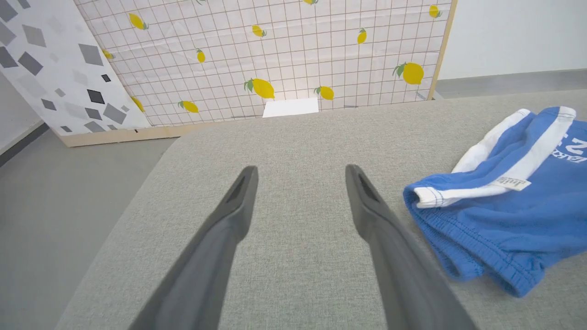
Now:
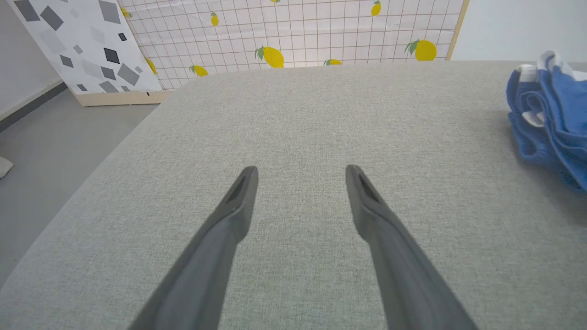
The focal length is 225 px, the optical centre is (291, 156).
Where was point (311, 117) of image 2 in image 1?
[320, 192]
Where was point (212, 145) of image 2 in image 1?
hidden
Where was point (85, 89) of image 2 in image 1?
[70, 130]
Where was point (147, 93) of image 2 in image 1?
[136, 130]
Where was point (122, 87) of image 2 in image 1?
[108, 126]
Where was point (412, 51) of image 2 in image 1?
[399, 74]
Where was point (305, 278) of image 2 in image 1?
out of view
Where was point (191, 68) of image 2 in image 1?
[179, 103]
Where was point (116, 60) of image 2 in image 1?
[101, 101]
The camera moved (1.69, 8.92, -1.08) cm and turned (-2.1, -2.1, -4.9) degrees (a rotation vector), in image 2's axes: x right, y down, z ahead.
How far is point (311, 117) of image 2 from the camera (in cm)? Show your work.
In image 1: (320, 192)
Lens distortion: small
Without the rotation = (320, 192) rotated by (2.1, 2.1, 4.9) degrees = (325, 186)
Disparity in y = 186 − 117 = 69 px
Pixels from centre = 186 − 156 = 30 px
Depth = (focal length × move down − pixels from centre × move ahead) / disparity = (225 × 8.92 − 30 × (-1.08)) / 69 = (2007 − (-32.4)) / 69 = 2039.4 / 69 = 29.6 cm
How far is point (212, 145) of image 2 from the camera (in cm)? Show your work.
In image 1: hidden, so can't triangulate
Depth by eye ≈ 28.3 cm
